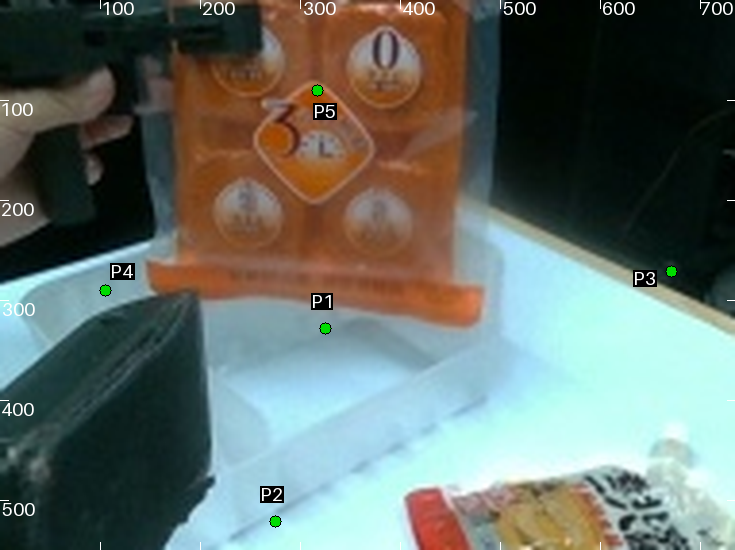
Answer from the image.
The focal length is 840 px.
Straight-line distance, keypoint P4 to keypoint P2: 0.158 m.
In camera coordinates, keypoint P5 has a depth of 0.427 m.
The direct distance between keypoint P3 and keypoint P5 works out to 1.491 m.
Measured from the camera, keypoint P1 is 0.575 m away.
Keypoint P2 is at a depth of 0.421 m.
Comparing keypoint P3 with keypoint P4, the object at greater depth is keypoint P3.
